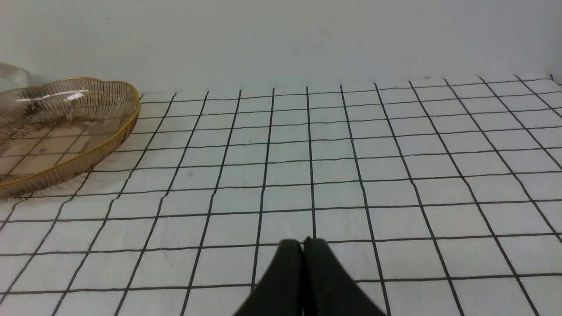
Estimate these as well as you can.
measured distance the spot at pixel (x=210, y=232) to the plate at (x=66, y=132): 0.282 m
distance from camera to the spot at pixel (x=163, y=201): 0.375 m
farther object (the plate at (x=66, y=132) | the spot at pixel (x=355, y=199)): The plate at (x=66, y=132)
